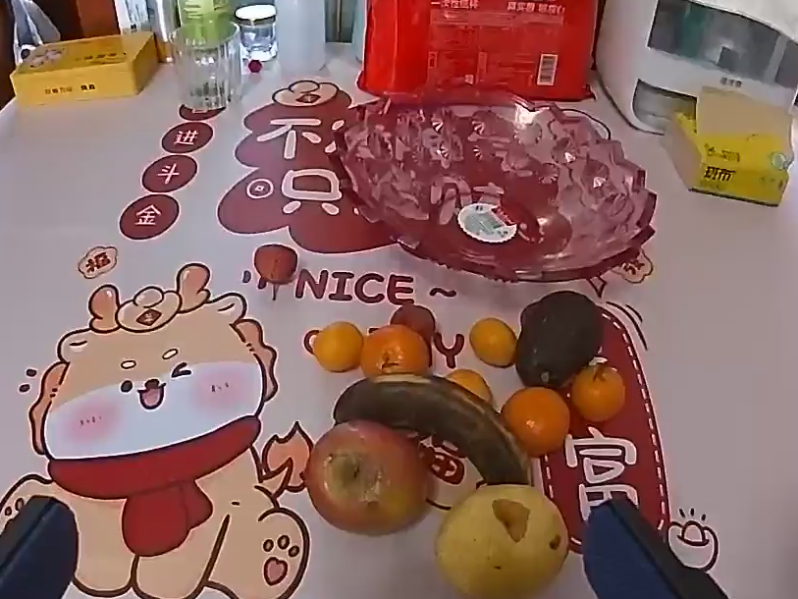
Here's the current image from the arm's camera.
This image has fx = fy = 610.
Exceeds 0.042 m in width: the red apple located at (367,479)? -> yes
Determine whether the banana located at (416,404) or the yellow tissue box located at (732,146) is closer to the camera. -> the banana
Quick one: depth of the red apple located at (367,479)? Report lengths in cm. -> 31.6 cm
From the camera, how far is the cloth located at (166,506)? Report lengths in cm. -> 35.8 cm
